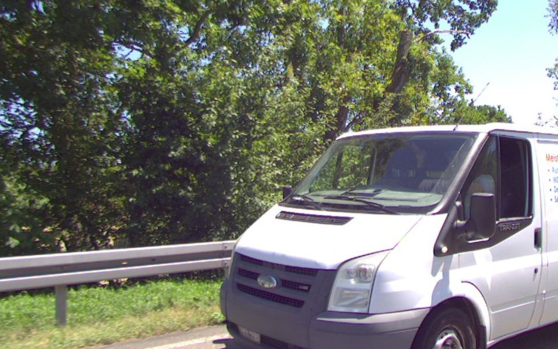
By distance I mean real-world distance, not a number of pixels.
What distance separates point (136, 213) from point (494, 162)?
6950 mm

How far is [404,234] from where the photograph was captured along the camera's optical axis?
4.02 meters

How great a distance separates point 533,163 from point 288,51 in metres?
5.69

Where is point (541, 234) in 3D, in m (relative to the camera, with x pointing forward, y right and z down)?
(4.55, 2.12, 0.46)

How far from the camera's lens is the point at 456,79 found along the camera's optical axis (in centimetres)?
2957

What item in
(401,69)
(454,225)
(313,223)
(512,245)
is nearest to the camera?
(454,225)

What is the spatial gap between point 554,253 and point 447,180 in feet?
3.43

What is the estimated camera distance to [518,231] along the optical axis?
4311 millimetres

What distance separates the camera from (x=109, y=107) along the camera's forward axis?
10.1m

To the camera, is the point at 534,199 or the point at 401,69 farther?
the point at 401,69

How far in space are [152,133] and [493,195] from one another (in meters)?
6.75

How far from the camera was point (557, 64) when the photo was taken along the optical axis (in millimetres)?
33887

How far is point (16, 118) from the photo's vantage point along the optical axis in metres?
10.8

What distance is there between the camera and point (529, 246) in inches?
176

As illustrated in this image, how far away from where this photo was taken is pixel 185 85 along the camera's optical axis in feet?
34.6

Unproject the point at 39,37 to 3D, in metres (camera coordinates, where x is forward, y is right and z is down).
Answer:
(8.90, -3.52, -1.94)

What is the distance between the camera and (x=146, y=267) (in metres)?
6.46

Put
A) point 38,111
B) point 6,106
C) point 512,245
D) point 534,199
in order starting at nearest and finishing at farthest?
point 512,245 → point 534,199 → point 6,106 → point 38,111

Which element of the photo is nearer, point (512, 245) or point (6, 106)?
point (512, 245)

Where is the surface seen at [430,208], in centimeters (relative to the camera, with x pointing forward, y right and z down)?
(418, 111, 24)

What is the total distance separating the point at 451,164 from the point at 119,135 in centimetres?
604

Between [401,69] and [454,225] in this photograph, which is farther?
[401,69]

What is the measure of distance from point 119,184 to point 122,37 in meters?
2.18
